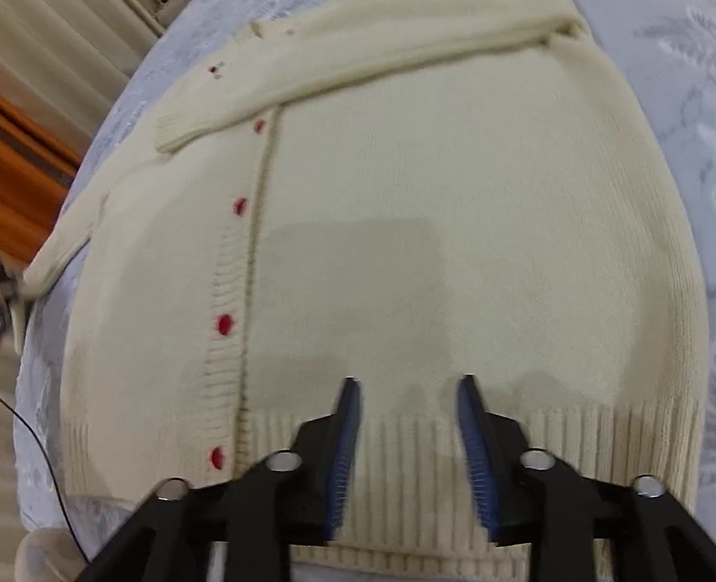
**What's the camera's distance to point x=245, y=321? (Unit: inches)**
8.1

**how far away is point x=165, y=105 from the camera in this shot
(Unit: inches)**
16.8

**Need the farther of point x=472, y=442 and point x=145, y=334 from the camera.**
point x=145, y=334

